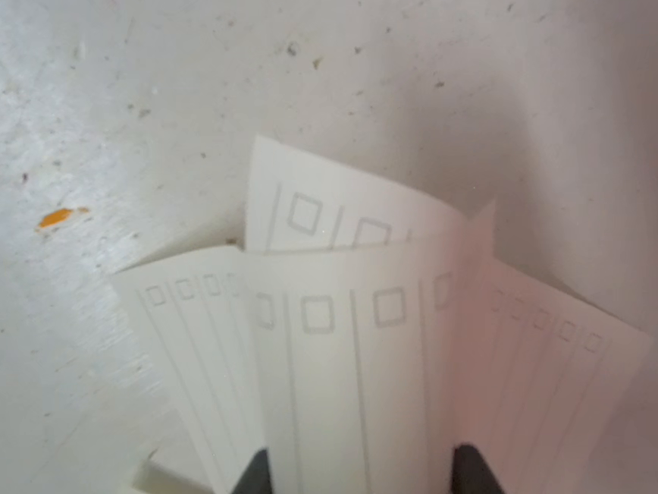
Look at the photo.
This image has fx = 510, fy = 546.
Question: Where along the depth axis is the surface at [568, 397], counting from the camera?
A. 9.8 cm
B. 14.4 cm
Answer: B

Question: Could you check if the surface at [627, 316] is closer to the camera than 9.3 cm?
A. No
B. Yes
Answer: A

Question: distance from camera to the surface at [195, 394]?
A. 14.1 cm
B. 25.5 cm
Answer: A

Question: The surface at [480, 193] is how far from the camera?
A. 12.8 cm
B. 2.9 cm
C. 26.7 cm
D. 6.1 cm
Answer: A

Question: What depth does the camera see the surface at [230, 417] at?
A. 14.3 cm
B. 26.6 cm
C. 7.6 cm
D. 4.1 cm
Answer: A

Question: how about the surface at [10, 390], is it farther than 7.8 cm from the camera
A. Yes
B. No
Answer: A

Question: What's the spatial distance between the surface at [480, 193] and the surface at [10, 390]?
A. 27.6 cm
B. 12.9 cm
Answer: B

